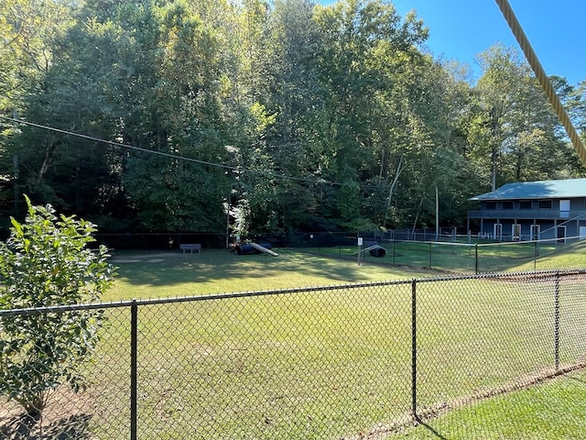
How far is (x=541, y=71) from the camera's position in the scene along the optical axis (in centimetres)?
179

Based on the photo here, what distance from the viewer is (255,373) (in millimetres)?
5000

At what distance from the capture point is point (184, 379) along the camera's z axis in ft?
15.9

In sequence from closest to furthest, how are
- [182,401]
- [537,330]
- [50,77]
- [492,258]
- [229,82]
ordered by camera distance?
1. [182,401]
2. [537,330]
3. [492,258]
4. [50,77]
5. [229,82]

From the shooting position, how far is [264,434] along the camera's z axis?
345 centimetres

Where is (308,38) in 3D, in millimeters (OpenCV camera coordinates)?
(1244, -14888, 31516)

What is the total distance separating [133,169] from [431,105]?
26179 mm

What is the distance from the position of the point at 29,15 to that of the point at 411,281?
2550 cm

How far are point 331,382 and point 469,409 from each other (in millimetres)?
1545

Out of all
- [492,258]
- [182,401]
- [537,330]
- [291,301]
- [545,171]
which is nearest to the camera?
[182,401]

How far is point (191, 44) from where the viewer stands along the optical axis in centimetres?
2336

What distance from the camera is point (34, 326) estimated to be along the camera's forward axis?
11.3ft

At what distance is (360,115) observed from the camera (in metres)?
34.8

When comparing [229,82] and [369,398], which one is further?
[229,82]

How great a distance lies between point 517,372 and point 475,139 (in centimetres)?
4290

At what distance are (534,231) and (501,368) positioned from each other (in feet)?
123

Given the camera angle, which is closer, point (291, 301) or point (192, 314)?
point (192, 314)

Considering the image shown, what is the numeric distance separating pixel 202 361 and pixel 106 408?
60.1 inches

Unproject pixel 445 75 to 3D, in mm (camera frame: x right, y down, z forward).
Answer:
(15830, -14975, 39750)

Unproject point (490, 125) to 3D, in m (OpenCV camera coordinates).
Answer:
(22.89, -10.99, 44.41)

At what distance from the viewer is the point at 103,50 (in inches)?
818

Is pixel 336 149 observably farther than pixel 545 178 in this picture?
No

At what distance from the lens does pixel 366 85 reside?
33.8m
